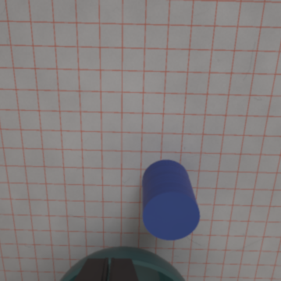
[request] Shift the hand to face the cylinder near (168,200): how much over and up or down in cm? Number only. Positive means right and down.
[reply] [+2.7, -0.2]
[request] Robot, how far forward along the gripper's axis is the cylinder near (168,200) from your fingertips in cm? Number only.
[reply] 4.3
